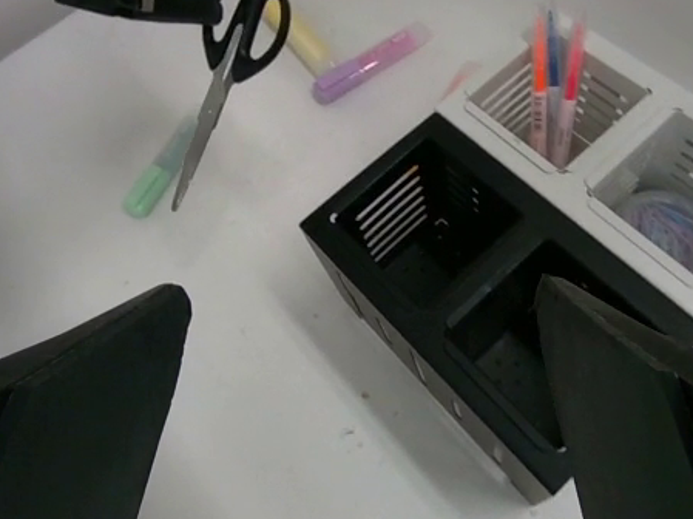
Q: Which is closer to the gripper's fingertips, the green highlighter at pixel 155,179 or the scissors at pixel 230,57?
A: scissors
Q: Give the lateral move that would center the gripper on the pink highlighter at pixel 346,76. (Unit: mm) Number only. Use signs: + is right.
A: -24
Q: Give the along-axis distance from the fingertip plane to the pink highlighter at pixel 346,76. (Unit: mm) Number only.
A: 355
